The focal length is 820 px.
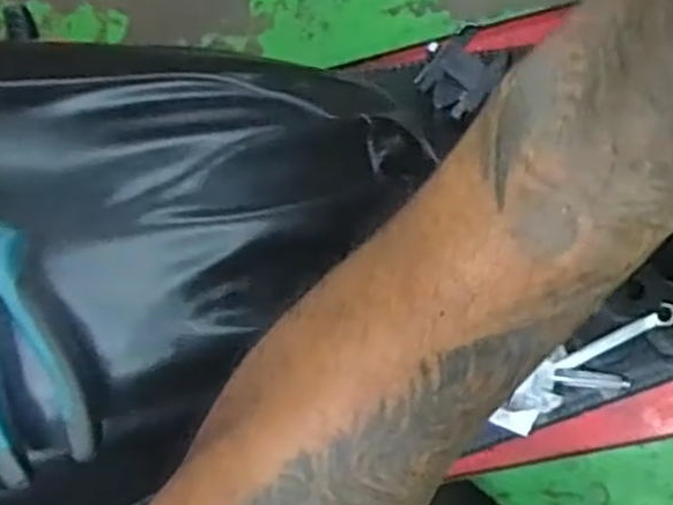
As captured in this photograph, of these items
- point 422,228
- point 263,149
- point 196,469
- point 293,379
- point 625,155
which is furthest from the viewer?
point 263,149

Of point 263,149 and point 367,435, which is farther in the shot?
point 263,149

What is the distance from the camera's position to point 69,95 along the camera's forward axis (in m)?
0.429

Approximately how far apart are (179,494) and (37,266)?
14.6cm

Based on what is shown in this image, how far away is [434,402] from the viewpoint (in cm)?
23.7

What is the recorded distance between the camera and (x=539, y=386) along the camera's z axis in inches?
31.21

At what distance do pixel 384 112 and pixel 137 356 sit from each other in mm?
181

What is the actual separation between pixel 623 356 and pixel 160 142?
586mm

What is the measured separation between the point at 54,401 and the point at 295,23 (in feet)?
3.594

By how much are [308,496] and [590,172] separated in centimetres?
13.2

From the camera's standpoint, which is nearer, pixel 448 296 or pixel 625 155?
pixel 625 155

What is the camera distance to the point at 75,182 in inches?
15.06

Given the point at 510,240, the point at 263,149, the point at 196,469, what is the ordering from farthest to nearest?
the point at 263,149 → the point at 196,469 → the point at 510,240

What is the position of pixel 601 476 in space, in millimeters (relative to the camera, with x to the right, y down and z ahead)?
(397, 335, 1220)

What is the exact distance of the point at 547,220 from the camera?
0.201 meters

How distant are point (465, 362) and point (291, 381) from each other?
57 mm

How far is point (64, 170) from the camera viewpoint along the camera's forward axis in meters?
0.382

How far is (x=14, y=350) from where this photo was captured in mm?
377

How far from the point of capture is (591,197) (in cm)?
19.4

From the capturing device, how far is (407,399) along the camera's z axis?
23.9cm

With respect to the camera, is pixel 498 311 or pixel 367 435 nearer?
pixel 498 311

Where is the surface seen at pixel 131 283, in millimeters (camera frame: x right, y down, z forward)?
(-92, 14, 372)

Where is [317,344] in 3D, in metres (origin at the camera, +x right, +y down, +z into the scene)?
(-0.006, 0.028, 0.249)
